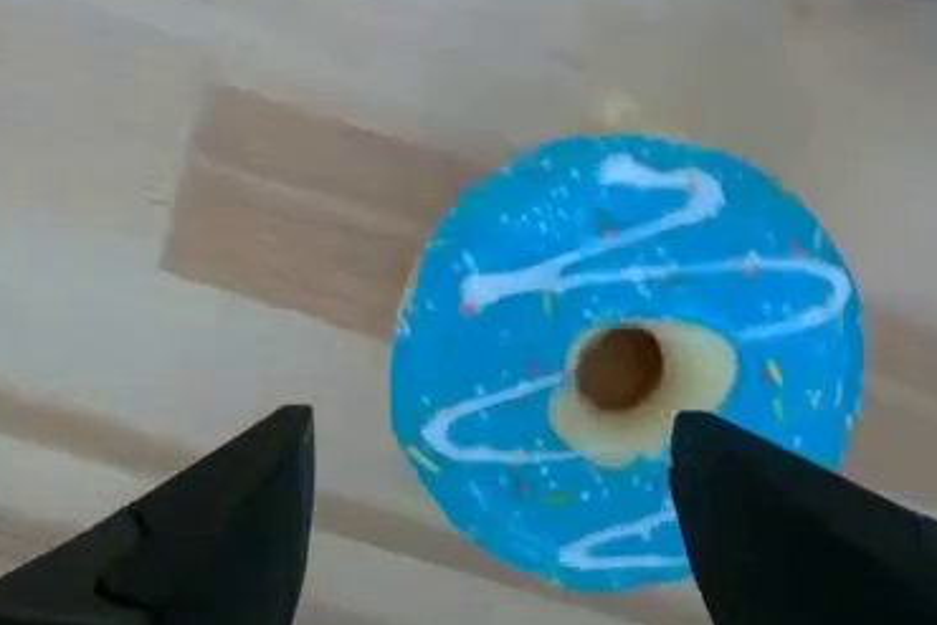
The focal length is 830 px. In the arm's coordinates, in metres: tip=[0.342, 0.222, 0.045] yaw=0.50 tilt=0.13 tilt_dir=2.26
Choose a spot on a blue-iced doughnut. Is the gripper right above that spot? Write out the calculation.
Blue-iced doughnut: pixel (626, 360)
Spot straight below the gripper: (487, 375)
Gap right in the picture ≈ 0.027 m
Gap up in the picture ≈ -0.002 m
Picture right, in the arm's axes = (cos(yaw), sin(yaw)) = (cos(0.50), sin(0.50)) = (0.878, 0.479)
Picture up, in the arm's axes = (-sin(yaw), cos(yaw)) = (-0.479, 0.878)
Move = gap right * picture right + gap up * picture up = 0.027 * (0.878, 0.479) + (-0.002) * (-0.479, 0.878) = (0.025, 0.011) m
Target = tip + move = (0.342, 0.222) + (0.025, 0.011) = (0.367, 0.233) m
Length of the move = sqrt(0.025^2 + 0.011^2) = 0.027 m
Lined up (within 0.02 m)? 0.027 >= 0.02, so no
